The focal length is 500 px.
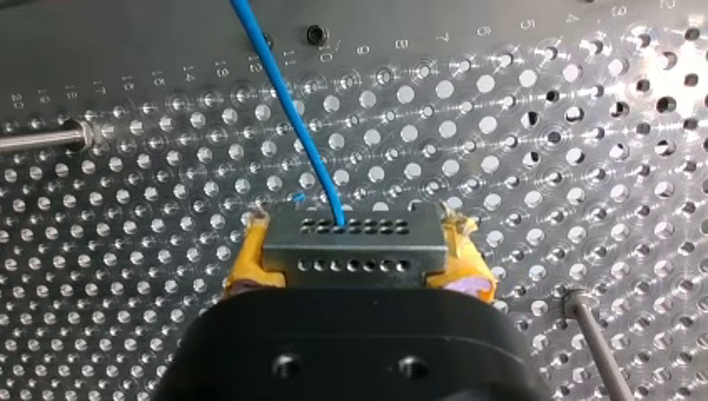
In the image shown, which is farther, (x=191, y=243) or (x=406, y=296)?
(x=191, y=243)

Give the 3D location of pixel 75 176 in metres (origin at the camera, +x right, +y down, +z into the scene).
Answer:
(-0.176, -0.024, 0.318)

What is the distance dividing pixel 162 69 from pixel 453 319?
0.854 feet

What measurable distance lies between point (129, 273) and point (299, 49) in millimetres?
184

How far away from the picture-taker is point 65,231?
1.081 feet

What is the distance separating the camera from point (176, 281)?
321 millimetres

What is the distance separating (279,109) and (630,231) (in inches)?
7.70

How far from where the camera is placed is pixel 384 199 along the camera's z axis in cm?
27.8

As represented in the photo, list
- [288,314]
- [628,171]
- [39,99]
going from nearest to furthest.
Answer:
[288,314] < [628,171] < [39,99]

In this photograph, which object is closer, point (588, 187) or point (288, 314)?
point (288, 314)

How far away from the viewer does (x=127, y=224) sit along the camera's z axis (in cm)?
31.9

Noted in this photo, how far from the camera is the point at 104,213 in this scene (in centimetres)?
32.0

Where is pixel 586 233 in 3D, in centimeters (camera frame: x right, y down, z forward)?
(12.0, 1.0, 26.2)

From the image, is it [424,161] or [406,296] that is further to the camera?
[424,161]

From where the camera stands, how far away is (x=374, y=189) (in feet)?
0.910

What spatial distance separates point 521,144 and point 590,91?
0.129 ft

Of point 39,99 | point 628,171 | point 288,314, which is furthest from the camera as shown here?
point 39,99

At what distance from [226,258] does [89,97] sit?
0.412 ft

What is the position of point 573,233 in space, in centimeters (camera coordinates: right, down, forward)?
(11.4, 1.0, 26.4)

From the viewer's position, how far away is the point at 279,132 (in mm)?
282

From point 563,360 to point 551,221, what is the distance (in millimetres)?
81

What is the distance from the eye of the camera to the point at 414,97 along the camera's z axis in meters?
0.261

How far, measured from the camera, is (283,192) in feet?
0.955
